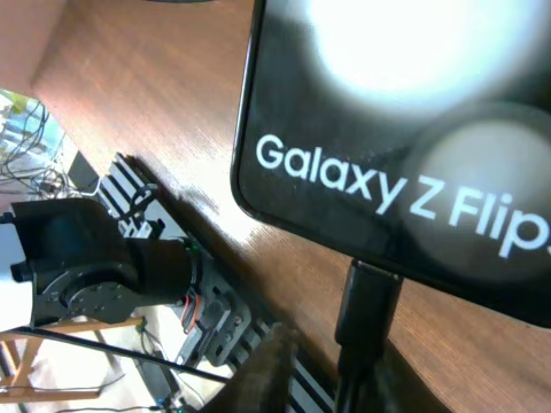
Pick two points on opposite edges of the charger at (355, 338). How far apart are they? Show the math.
Physical size ≈ 1.1 cm
Opposite edges: (335, 333), (384, 345)
Size in pixels = √((384 - 335)² + (345 - 333)²) = 50 px
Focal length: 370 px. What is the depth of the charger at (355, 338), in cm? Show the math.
Depth = focal length × physical size / size in pixels = 370 × 1.1 / 50 = 8.1 cm
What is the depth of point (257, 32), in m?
0.072
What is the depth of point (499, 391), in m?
0.252
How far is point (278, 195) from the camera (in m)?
0.074
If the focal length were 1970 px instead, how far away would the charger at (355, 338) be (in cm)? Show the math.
Depth = focal length × physical size / size in pixels = 1970 × 1.1 / 50 = 43.3 cm
